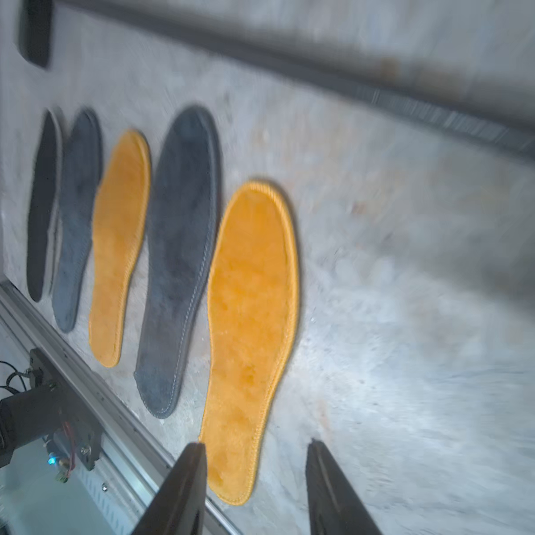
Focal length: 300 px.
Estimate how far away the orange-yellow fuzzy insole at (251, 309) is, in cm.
22.0
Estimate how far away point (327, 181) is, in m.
0.17
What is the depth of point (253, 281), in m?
0.21
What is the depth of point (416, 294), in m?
0.15
